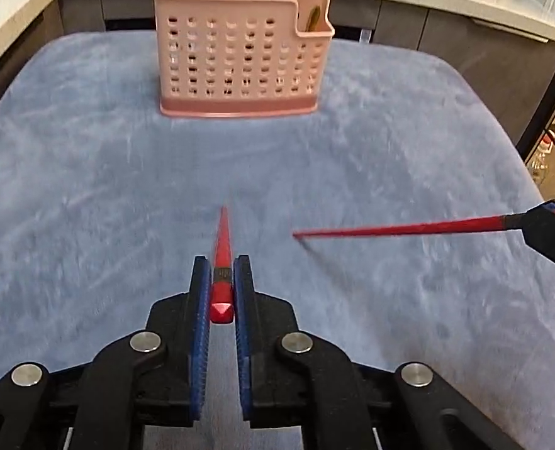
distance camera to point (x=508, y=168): 17 inches.
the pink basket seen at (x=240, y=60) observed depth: 14 inches.
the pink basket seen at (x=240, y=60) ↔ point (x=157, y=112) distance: 5 inches.
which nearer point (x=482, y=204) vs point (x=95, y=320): Point (x=95, y=320).
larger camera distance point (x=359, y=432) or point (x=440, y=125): Point (x=440, y=125).
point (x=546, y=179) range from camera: 51 inches.
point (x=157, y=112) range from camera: 16 inches.
